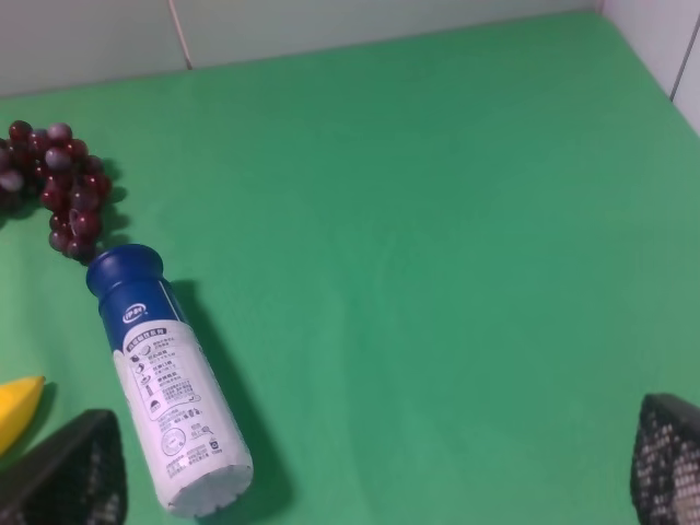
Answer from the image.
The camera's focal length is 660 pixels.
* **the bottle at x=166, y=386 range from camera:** 35.3cm
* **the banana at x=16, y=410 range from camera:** 38.0cm
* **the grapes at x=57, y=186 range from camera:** 47.9cm
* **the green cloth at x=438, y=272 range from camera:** 44.5cm
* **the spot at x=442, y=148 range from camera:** 52.9cm
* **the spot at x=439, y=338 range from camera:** 41.0cm
